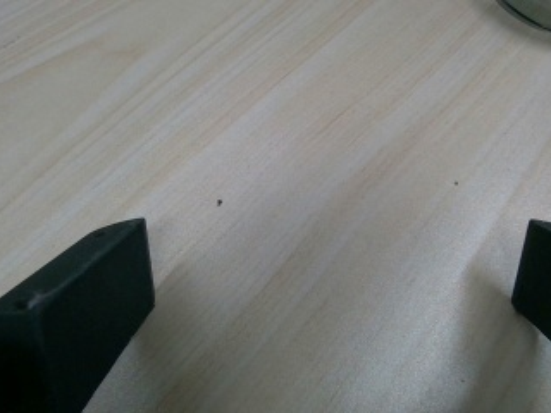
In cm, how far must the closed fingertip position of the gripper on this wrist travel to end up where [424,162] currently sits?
3.6

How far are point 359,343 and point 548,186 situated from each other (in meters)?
0.076

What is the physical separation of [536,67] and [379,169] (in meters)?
0.076

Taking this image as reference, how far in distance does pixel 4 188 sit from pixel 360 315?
0.112 metres

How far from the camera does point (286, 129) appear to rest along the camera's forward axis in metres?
0.122

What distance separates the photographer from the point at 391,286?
9.8 cm

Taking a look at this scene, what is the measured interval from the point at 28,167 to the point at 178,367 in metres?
0.080

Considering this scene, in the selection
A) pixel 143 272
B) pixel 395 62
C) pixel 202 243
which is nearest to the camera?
pixel 143 272

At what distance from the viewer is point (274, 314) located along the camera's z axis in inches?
3.82

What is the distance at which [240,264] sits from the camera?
0.103 m

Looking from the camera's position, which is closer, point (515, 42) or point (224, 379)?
point (224, 379)

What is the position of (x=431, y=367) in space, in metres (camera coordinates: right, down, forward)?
(0.038, 0.039, 0.089)

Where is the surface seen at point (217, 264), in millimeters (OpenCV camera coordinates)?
(-16, 16, 104)

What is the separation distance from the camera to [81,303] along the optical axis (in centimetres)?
6.2

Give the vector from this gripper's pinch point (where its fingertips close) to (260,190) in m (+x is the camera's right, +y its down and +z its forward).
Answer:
(-0.021, -0.012, 0.000)

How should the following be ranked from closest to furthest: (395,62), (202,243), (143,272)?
(143,272)
(202,243)
(395,62)

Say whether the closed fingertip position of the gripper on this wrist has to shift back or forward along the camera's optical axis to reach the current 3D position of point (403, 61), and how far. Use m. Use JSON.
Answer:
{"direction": "forward", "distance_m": 0.021}

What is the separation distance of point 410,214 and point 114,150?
9.4 cm

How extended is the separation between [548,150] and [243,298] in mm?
106

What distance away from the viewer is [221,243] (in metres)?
0.106

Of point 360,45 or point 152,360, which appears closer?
point 152,360

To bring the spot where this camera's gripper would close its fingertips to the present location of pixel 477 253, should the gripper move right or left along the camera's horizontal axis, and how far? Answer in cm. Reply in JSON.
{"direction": "right", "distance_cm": 3.9}

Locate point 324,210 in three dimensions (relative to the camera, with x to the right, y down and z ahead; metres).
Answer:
(0.014, 0.001, 0.109)

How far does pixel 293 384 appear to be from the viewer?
0.089 metres

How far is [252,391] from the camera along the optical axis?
0.089 m

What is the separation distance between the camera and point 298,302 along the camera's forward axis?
9.8cm
